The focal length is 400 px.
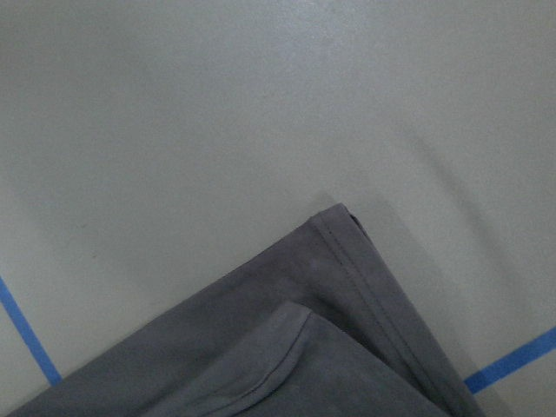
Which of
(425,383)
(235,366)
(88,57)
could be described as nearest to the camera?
(425,383)

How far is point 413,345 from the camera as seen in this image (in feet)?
0.729

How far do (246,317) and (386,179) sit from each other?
11.7 cm

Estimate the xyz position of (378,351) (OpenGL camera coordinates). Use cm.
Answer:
(5.6, -8.1, -22.6)

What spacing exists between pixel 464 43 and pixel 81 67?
0.781 ft

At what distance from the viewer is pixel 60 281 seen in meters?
0.271

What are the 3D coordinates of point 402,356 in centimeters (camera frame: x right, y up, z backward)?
(6.9, -8.3, -22.3)

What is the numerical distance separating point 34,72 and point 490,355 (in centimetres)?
33.6

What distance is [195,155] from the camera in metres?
0.252

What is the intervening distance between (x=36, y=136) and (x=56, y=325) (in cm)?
12.9

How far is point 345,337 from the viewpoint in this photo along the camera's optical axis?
228 millimetres

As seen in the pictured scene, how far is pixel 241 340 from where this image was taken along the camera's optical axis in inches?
9.58

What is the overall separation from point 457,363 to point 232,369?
13.0cm

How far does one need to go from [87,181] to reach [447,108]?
0.229 meters

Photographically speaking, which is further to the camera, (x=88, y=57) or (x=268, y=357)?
(x=88, y=57)

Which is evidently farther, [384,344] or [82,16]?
[82,16]

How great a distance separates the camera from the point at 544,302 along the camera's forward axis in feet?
0.713

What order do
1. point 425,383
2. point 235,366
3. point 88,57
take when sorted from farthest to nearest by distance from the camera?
1. point 88,57
2. point 235,366
3. point 425,383

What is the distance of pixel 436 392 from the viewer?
22.0cm

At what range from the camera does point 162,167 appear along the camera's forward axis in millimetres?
256

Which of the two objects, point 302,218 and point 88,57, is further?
point 88,57

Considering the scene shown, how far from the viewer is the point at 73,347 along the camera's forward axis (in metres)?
0.269

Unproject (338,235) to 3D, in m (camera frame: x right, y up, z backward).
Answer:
(0.034, -0.017, -0.233)
